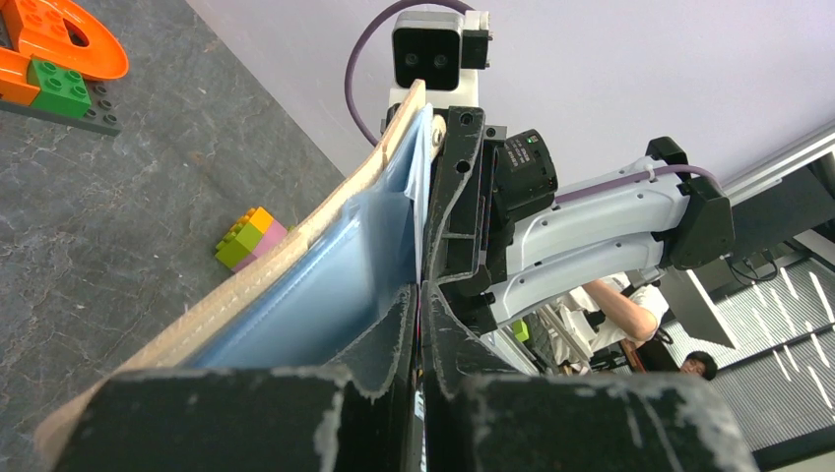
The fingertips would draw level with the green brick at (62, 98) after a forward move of 20.1 centimeters.
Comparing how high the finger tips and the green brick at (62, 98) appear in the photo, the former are lower.
